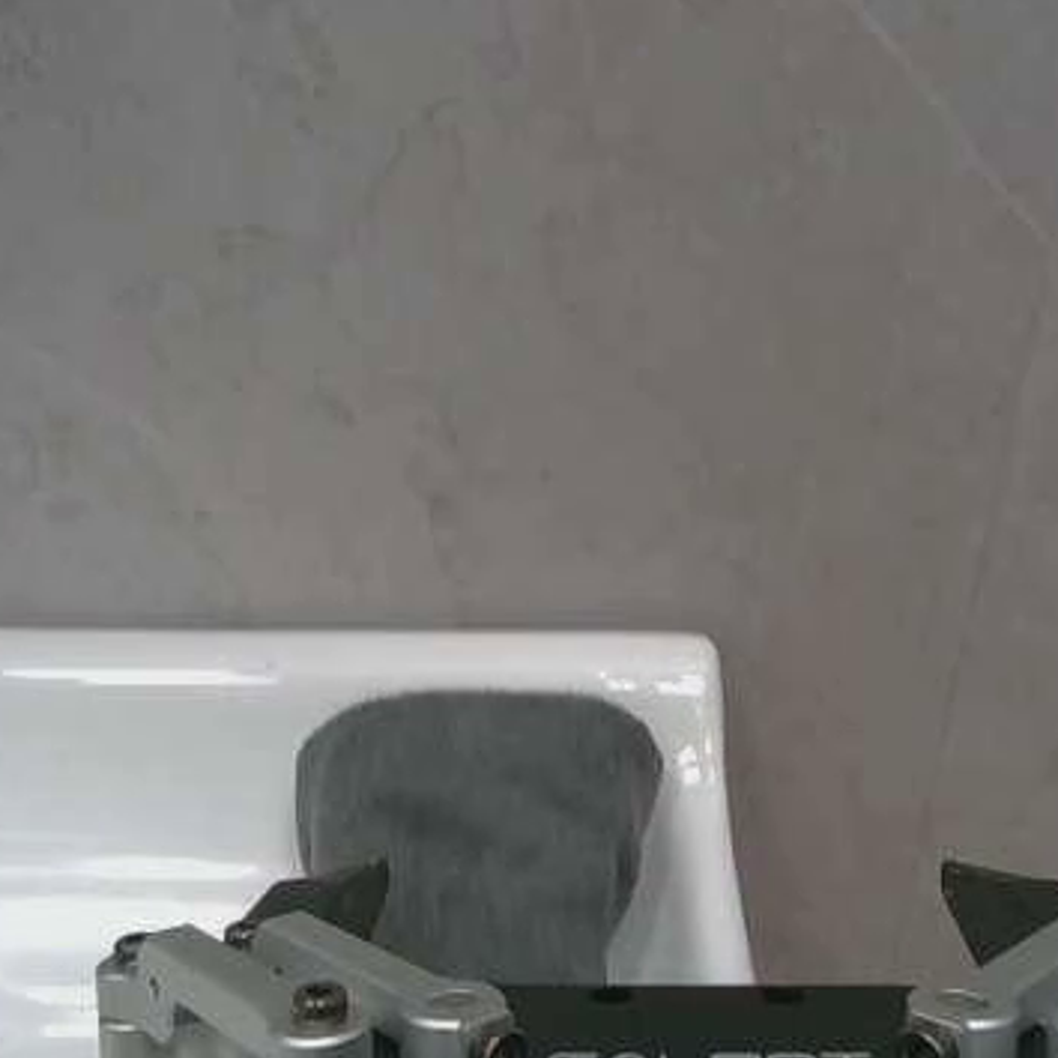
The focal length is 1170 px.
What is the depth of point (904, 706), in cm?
35.7
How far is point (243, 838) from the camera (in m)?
0.314
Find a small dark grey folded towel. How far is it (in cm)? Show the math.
Pixel: (479, 814)
Edges: (297, 838), (644, 838)
Size in the image = 644 - 297 = 347 px
Physical size ≈ 8.3 cm
Distance from the camera = focal length × physical size / size in the image = 1170 × 8.3 / 347 = 28.0 cm
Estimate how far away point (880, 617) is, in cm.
33.9
